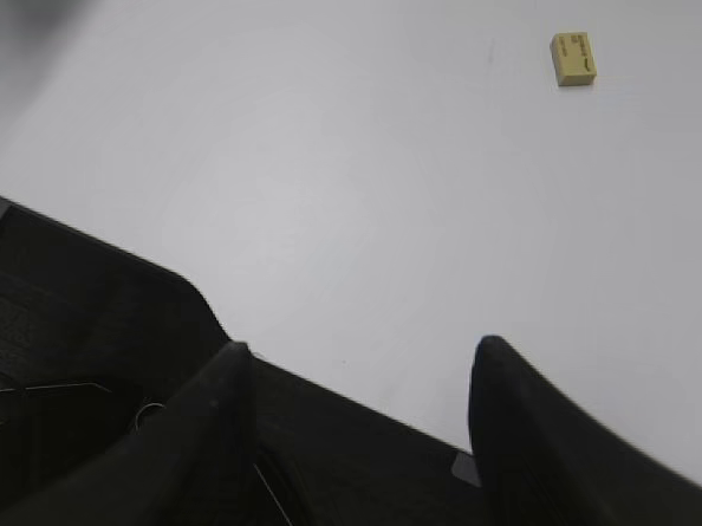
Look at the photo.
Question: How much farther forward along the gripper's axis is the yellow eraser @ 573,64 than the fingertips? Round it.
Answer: 28 cm

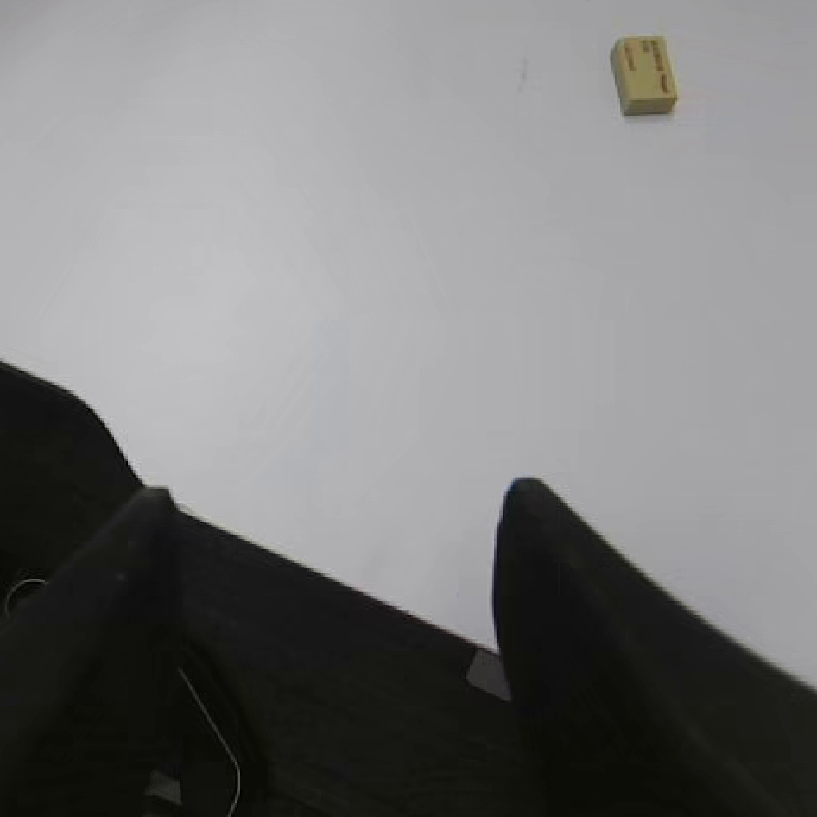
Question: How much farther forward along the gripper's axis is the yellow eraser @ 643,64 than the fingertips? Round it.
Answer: 28 cm

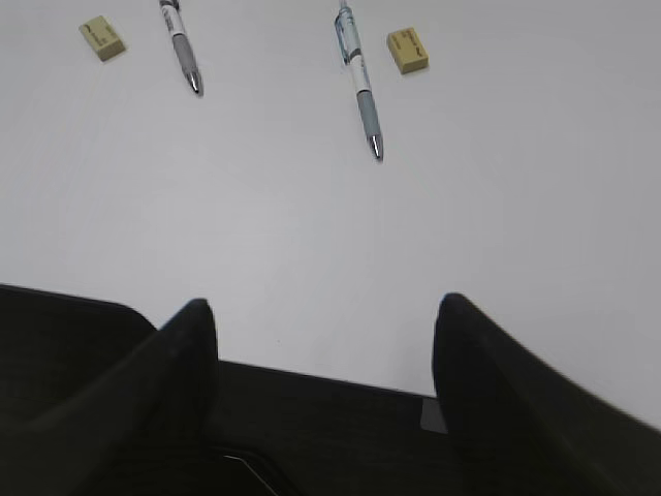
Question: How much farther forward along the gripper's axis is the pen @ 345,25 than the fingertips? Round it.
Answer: 33 cm

